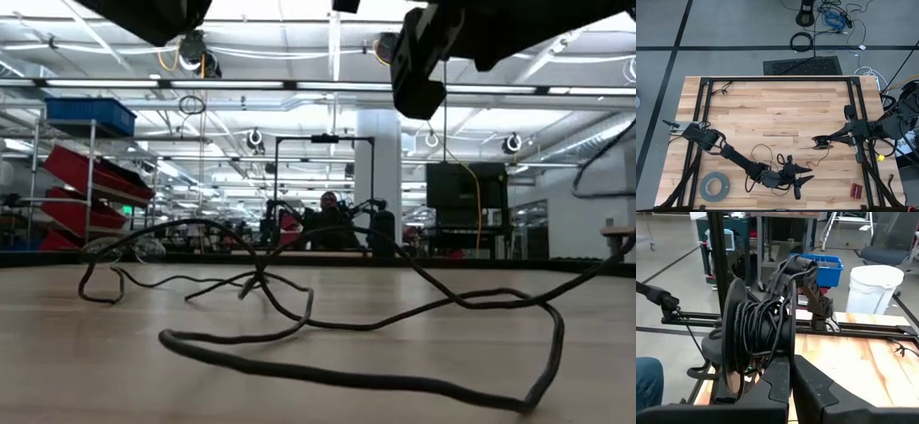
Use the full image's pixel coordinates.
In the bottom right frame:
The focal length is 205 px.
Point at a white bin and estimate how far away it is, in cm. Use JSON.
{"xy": [874, 284], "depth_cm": 170.3}
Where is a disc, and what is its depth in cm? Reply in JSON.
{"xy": [731, 329], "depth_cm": 12.3}
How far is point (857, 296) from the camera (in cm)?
184.8
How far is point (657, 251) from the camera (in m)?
4.136
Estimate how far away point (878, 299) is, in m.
1.825
